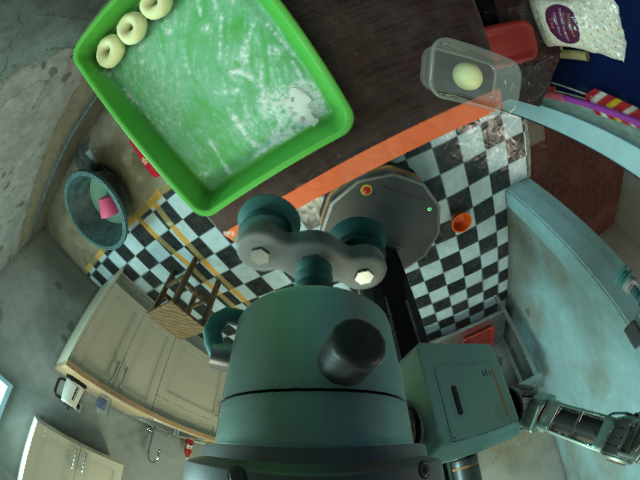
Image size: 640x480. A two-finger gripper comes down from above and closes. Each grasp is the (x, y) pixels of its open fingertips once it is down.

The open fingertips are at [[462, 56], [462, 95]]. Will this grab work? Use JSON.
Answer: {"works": true}

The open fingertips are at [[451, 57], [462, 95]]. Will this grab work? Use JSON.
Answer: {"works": true}

